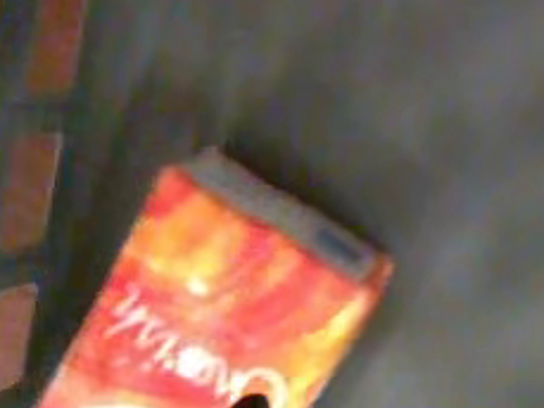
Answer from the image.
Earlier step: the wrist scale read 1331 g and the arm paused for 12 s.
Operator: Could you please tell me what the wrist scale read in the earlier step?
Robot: 1331 g
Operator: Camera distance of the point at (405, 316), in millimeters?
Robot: 179 mm.
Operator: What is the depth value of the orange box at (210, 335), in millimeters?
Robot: 173 mm.
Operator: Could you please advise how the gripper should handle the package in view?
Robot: Grip its sides gently, without crushing it.
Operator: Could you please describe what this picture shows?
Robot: A blurry view of a red and orange box-like package with white lettering and a grey end, lying on a dark grey surface with reddish-brown patches along the left side.
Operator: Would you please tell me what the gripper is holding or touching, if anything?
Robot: I can't tell for certain, as the gripper is not clearly visible in this photo.
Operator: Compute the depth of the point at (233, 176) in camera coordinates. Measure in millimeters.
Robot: 181 mm.
